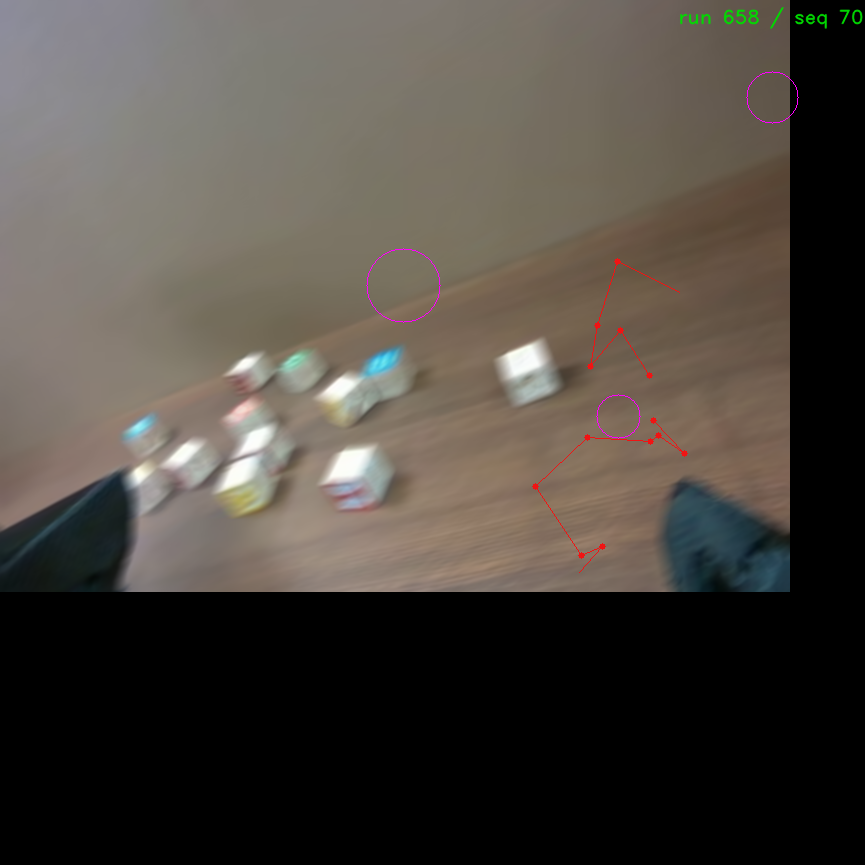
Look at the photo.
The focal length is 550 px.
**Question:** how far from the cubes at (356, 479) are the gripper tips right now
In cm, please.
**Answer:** 28.2cm

